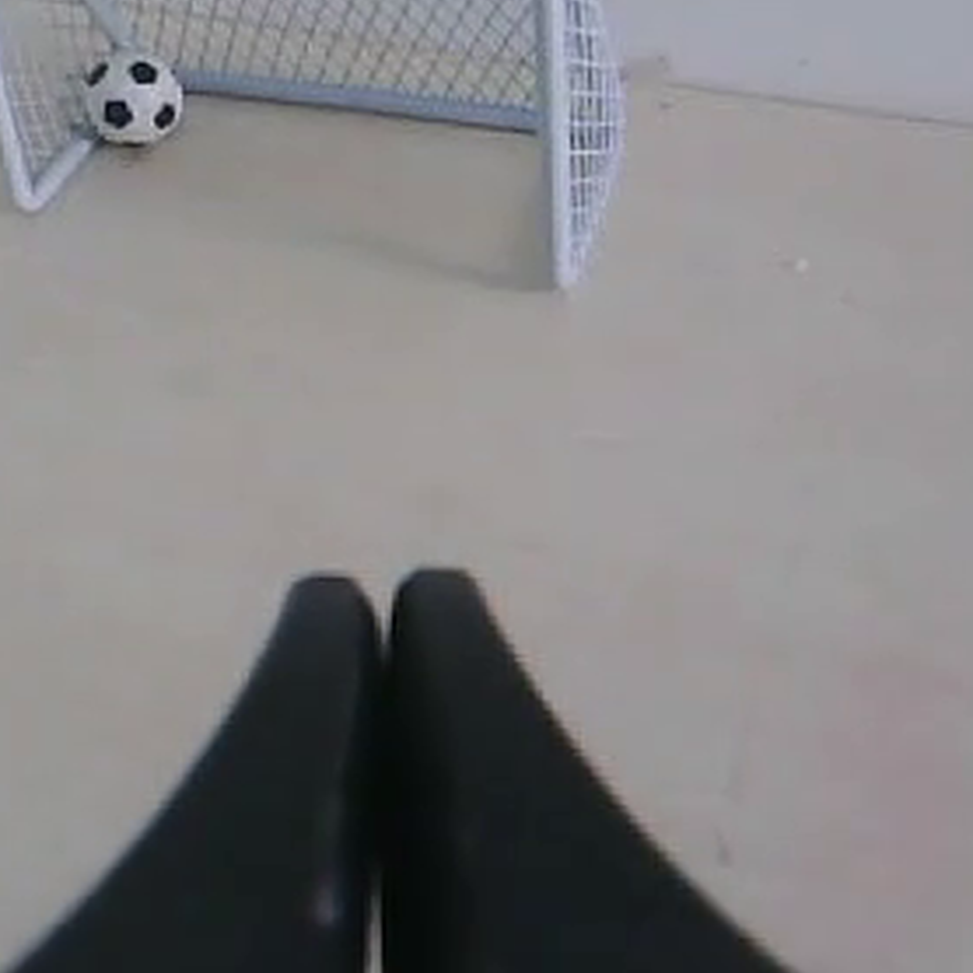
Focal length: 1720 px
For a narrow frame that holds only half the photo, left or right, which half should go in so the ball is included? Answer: Left
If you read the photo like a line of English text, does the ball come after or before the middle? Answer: Before
